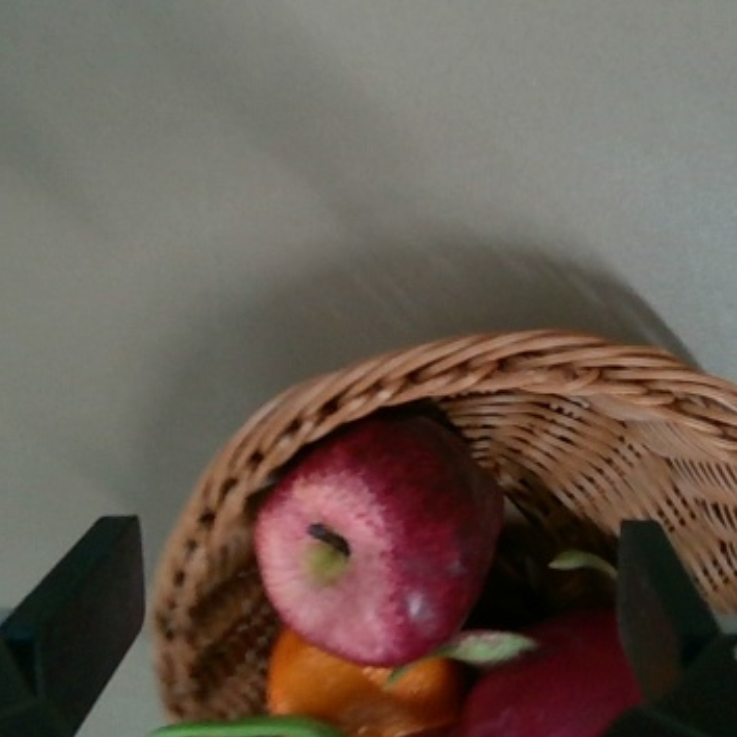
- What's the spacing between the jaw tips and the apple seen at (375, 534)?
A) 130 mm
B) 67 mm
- B)
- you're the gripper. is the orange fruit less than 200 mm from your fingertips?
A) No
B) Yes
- B)
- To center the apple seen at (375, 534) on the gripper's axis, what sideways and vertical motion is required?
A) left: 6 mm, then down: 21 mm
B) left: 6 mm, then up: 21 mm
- A)
